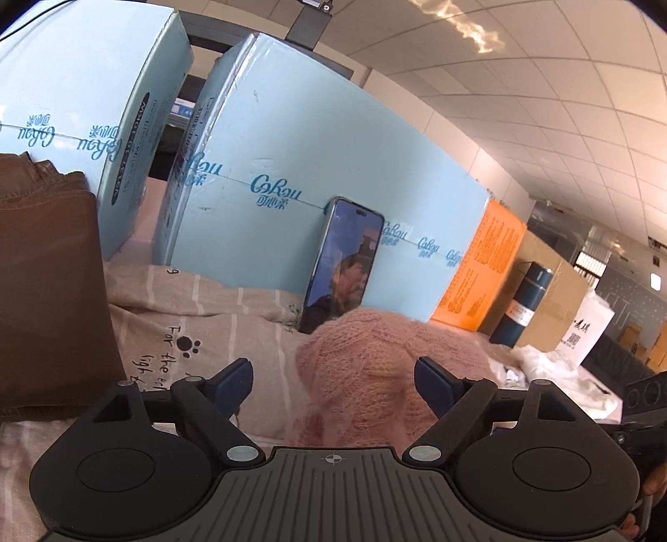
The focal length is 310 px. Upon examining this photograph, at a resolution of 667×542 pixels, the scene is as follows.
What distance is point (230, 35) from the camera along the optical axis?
9.83 inches

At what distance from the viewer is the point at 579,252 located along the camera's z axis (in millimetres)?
4937

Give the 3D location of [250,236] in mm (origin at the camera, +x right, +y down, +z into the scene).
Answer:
(-84, -50, 300)

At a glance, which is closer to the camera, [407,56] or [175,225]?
[175,225]

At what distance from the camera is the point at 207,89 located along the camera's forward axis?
0.941ft

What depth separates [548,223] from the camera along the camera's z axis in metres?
5.263

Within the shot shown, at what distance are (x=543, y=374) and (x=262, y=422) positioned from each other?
0.526 meters

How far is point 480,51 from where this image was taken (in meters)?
1.995

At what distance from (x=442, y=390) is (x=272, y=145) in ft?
0.831

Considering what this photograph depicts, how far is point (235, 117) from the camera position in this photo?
0.236 meters

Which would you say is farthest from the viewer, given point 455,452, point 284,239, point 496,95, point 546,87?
point 496,95

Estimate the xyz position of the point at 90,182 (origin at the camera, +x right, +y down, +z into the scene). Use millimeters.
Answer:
(-223, -95, 207)

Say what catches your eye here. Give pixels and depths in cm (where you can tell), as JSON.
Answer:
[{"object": "phone", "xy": [342, 262], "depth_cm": 34.5}, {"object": "striped printed sheet", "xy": [217, 329], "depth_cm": 25.2}, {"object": "orange box", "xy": [483, 267], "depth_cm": 62.8}, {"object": "dark flask", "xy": [525, 308], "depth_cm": 62.5}, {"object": "brown folded garment", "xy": [45, 284]}, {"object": "pink cable-knit sweater", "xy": [375, 370]}]

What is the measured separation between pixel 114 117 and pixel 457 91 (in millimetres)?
4037

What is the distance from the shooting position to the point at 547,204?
517.4cm

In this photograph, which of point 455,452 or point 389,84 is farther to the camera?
point 389,84

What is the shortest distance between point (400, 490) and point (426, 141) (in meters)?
0.400

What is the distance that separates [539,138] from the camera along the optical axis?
298.4 centimetres
